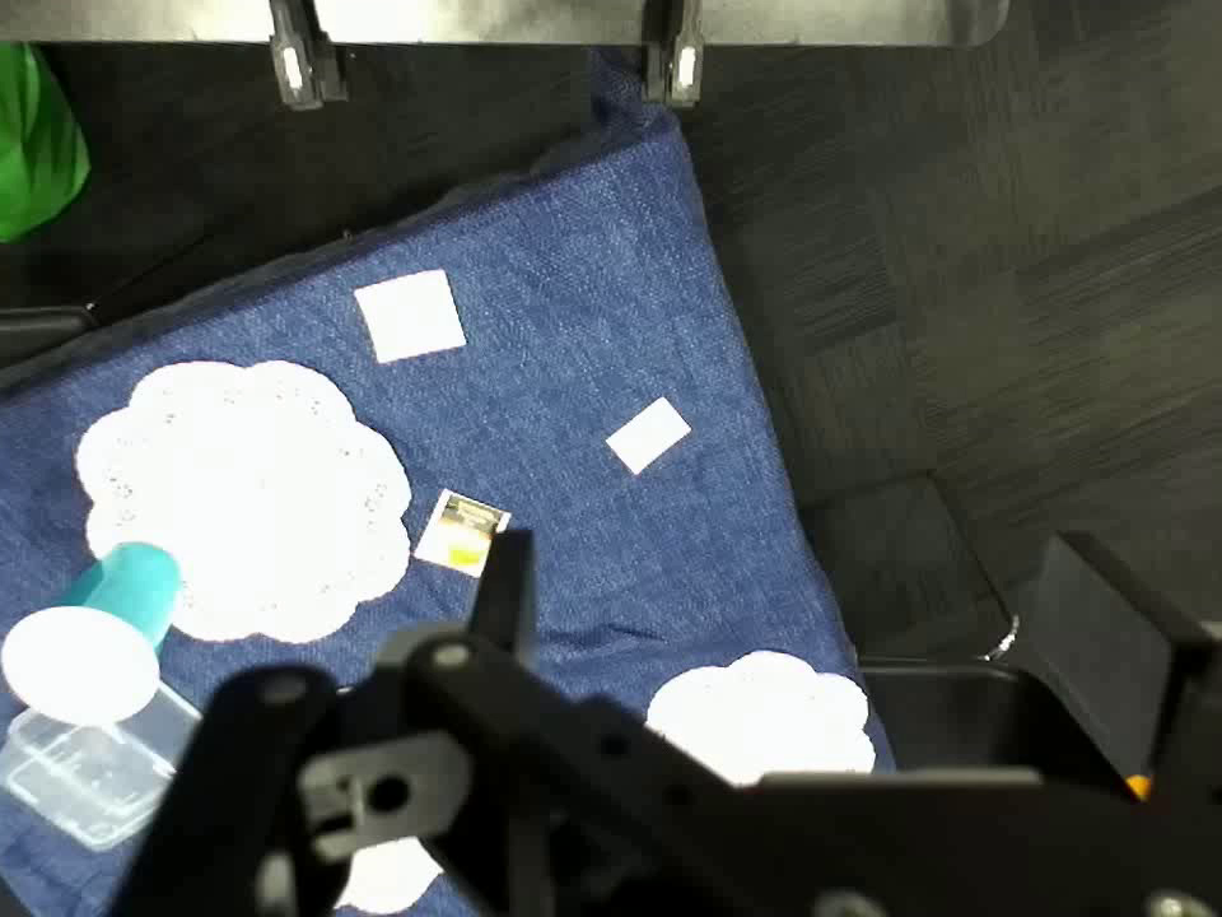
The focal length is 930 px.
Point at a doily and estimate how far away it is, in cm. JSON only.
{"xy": [236, 473], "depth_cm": 71.2}
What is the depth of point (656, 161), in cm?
65.4
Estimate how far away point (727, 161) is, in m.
1.458
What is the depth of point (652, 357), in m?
0.714
